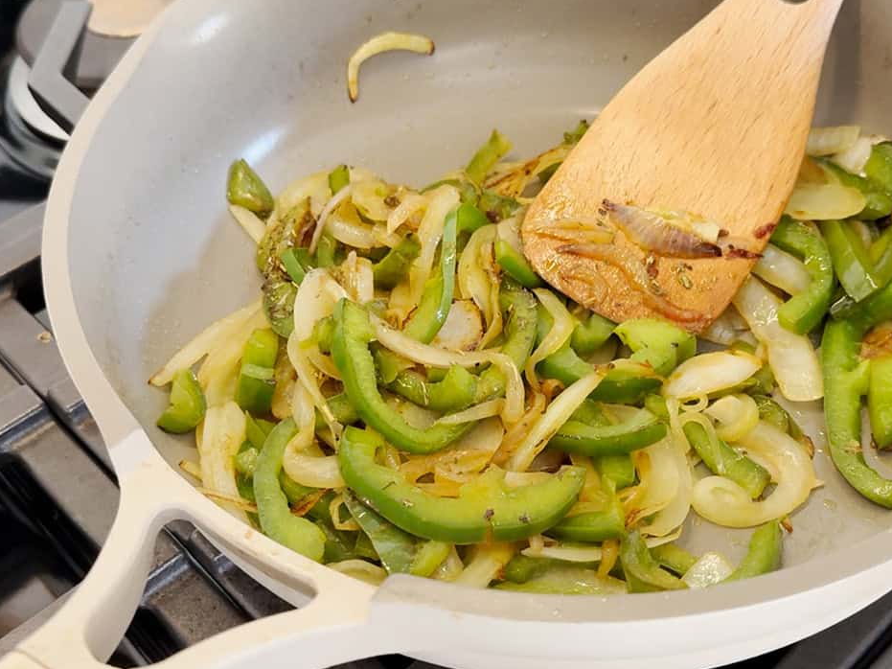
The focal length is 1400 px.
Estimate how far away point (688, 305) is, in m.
0.433
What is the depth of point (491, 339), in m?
0.419
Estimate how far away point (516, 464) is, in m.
0.388
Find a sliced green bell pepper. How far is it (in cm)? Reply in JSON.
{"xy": [461, 510], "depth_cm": 36.3}
